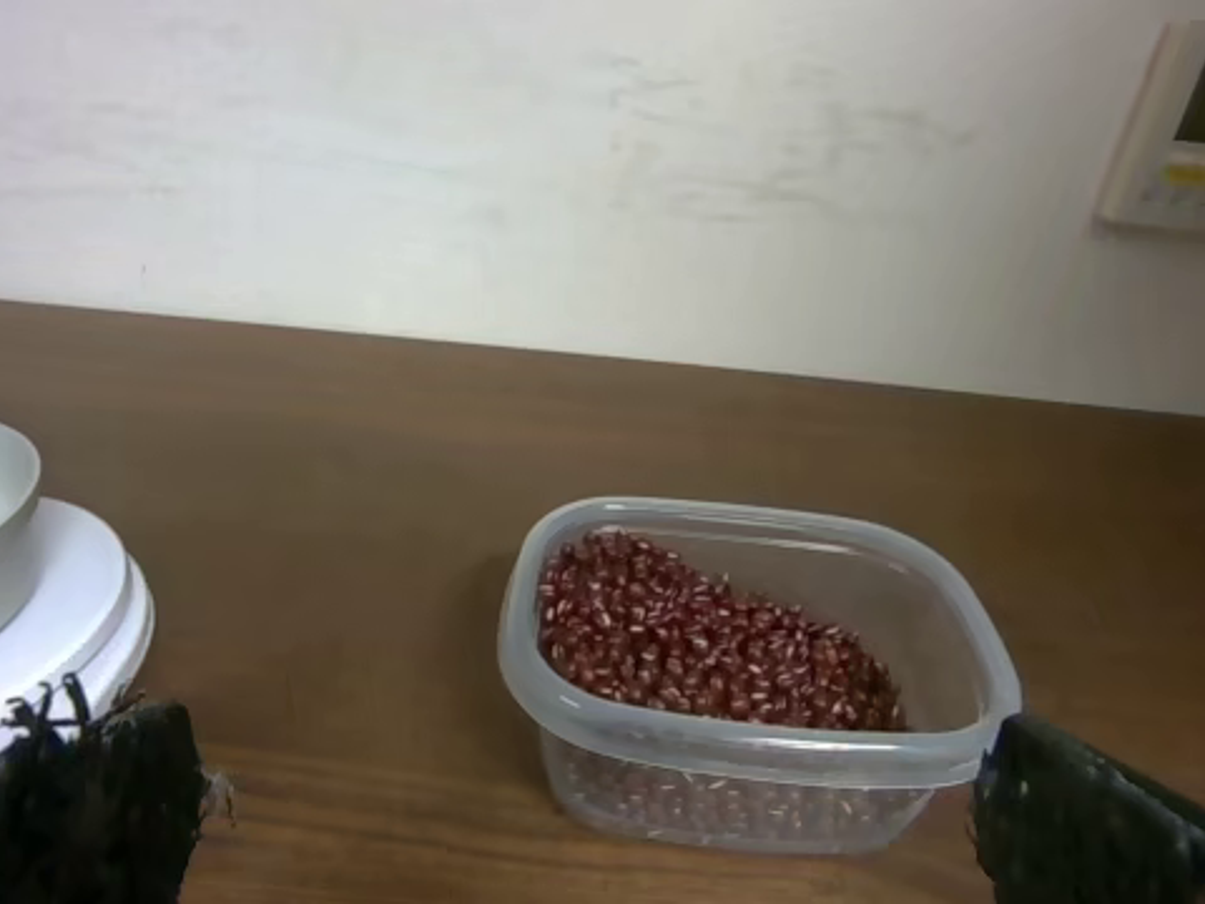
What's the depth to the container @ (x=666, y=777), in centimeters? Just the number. 24.4
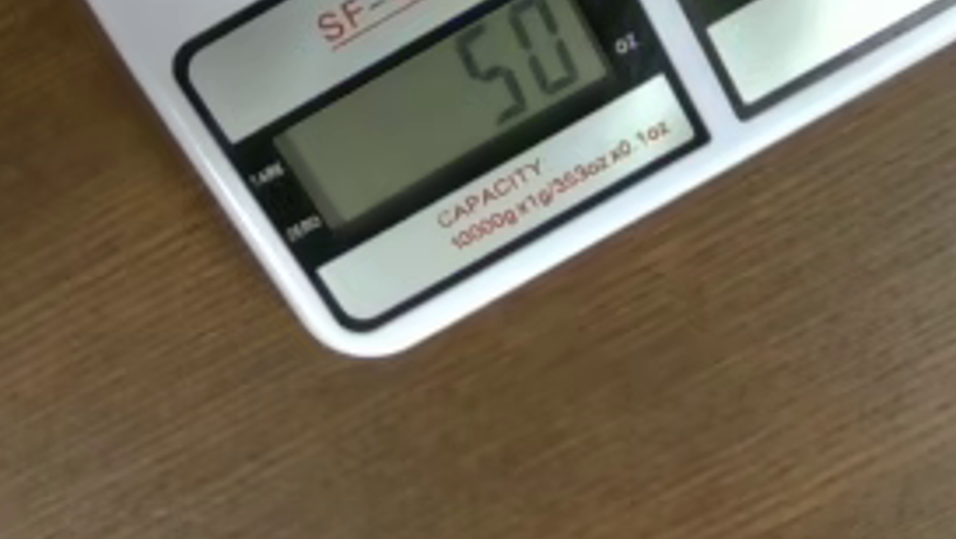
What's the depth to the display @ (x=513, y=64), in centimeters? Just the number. 18.0
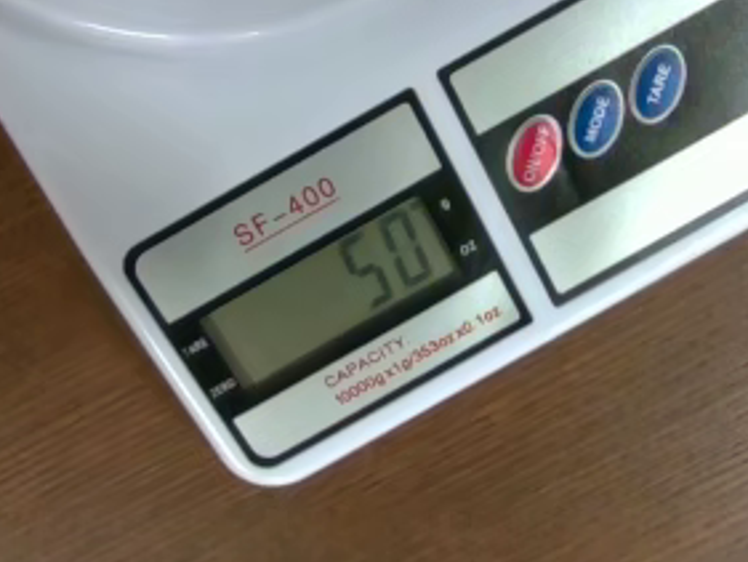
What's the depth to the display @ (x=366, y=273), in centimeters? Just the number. 18.0
